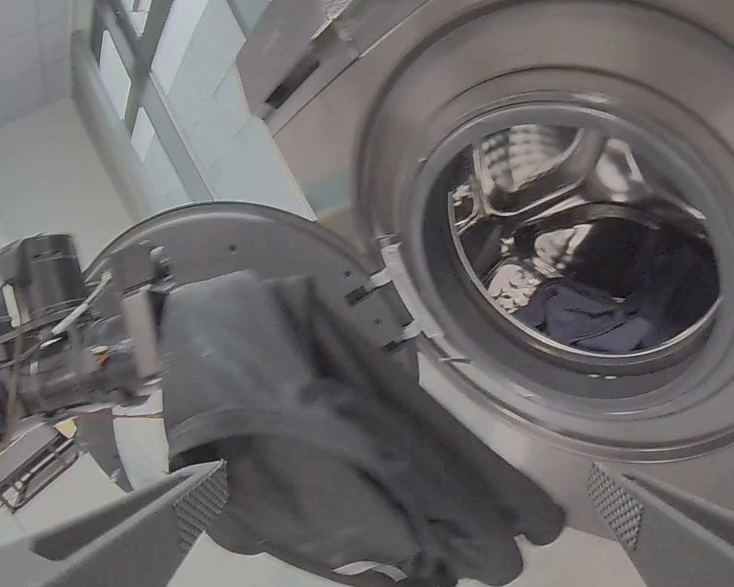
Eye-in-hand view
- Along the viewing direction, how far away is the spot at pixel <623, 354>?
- 14.9 inches.
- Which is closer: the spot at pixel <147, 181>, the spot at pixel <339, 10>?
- The spot at pixel <339, 10>.
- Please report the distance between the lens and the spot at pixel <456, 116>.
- 11.5 inches.
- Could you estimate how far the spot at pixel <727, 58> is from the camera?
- 5.3 inches.
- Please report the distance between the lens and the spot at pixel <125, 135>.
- 118.2 inches.
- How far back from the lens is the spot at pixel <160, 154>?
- 106.2 inches.
